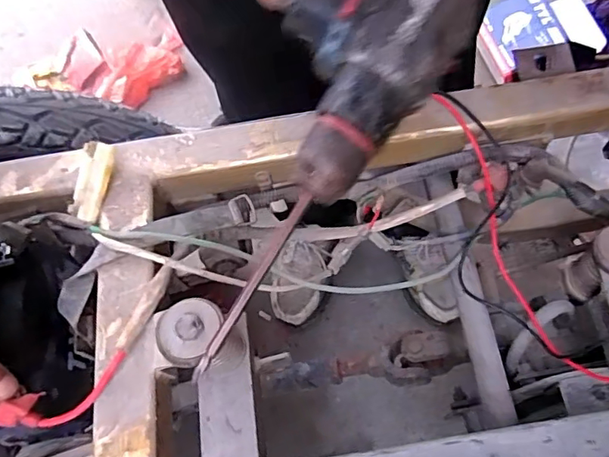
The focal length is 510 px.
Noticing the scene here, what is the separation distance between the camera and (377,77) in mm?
286

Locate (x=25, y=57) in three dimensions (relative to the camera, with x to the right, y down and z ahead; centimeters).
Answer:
(-57.7, -34.9, 117.7)

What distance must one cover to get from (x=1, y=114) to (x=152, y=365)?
1.108 feet

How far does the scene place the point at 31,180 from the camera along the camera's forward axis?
0.426m

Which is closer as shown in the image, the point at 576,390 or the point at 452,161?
the point at 576,390

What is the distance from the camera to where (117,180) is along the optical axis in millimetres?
415

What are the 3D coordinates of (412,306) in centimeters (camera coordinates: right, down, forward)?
(17.8, 12.9, 80.2)

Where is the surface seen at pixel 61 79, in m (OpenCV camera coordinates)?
(-0.479, -0.292, 1.113)

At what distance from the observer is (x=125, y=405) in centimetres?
33.7

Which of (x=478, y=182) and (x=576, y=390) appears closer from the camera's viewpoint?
(x=576, y=390)

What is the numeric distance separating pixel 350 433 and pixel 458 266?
39.4 centimetres

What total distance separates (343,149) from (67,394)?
0.932 feet

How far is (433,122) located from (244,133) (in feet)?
0.488

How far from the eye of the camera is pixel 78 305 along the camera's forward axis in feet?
1.298

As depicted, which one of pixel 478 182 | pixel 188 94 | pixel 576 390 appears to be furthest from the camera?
pixel 188 94

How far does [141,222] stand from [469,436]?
286 millimetres

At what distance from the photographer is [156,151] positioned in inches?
16.65

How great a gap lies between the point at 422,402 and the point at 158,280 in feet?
1.696

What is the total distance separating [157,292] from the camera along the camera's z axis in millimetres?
367

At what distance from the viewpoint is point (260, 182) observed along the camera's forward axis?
437mm

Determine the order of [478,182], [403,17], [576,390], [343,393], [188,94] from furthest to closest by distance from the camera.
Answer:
[188,94], [343,393], [478,182], [576,390], [403,17]

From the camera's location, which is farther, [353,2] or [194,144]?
[194,144]

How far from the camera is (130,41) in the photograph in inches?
47.98
